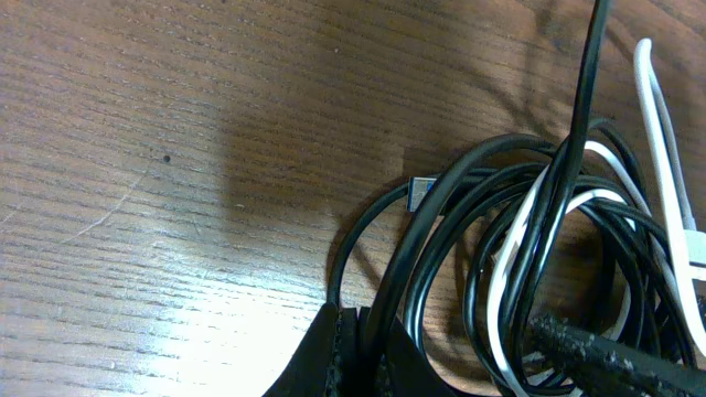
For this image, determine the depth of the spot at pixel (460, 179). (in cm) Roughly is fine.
About 12 cm
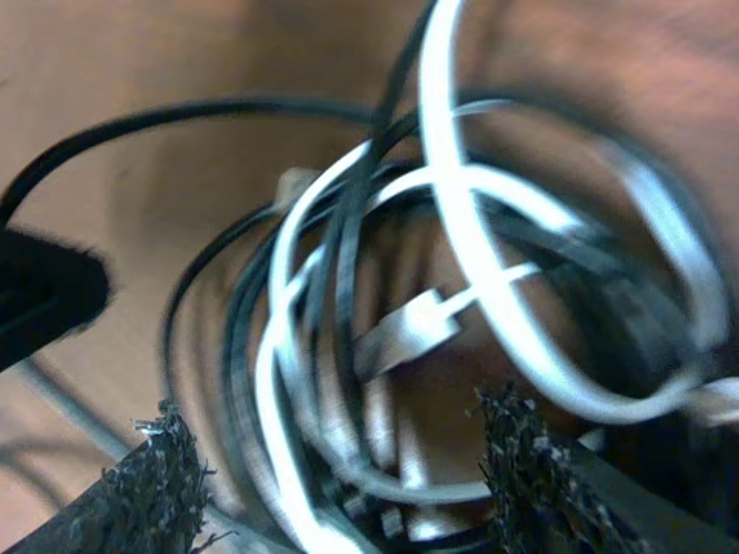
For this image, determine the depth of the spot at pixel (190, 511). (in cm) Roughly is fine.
About 10 cm
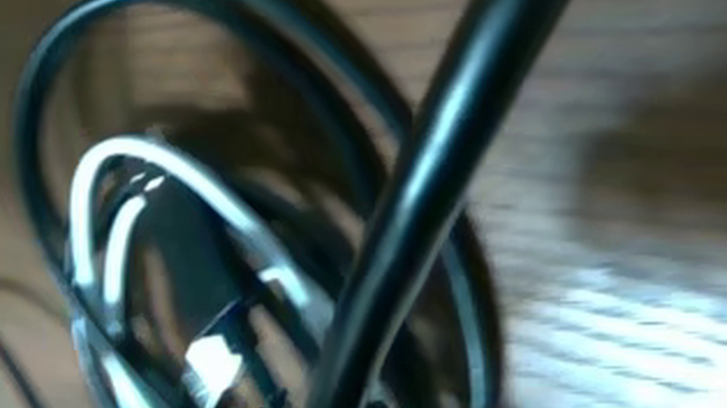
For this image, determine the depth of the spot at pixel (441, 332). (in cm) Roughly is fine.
About 14 cm
